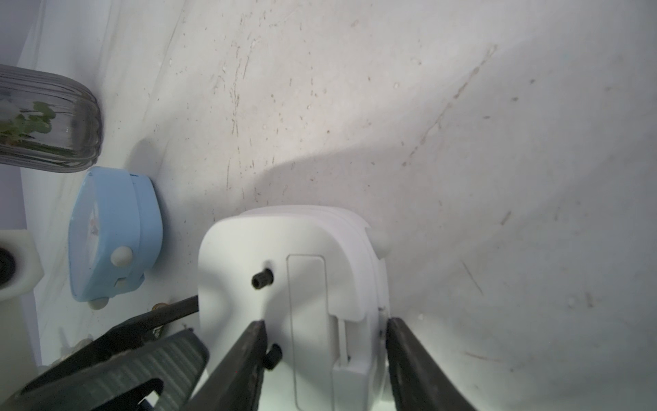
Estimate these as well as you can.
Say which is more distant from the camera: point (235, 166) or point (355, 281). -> Point (235, 166).
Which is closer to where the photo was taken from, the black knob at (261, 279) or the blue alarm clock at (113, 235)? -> The black knob.
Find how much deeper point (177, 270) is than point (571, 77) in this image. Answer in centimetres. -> About 12.1 centimetres.
